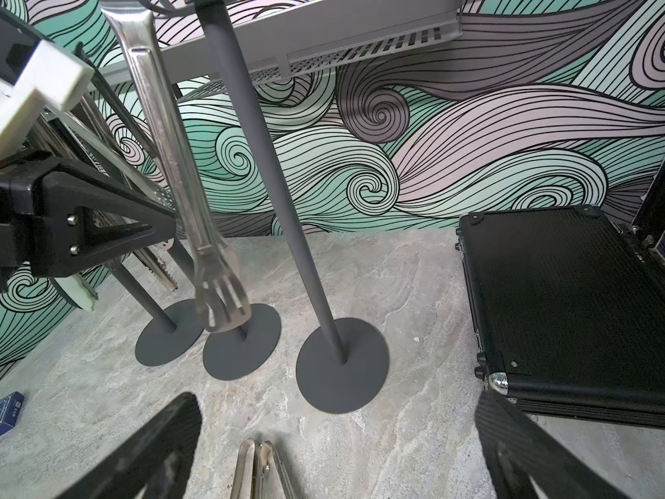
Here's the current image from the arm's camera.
Query: Is the spot at pixel column 45, row 196 less than 43 centimetres out from the lens?
Result: Yes.
Query: Which one is closer to the lens, the spot at pixel column 593, row 200 or the spot at pixel column 386, row 39, in this image?
Result: It's the spot at pixel column 386, row 39.
Query: Tell which is farther away: the spot at pixel column 320, row 162 or the spot at pixel column 320, row 430.
Result: The spot at pixel column 320, row 162 sits farther back.
Query: The spot at pixel column 648, row 109 — depth?
Result: About 40.8 centimetres from the camera.
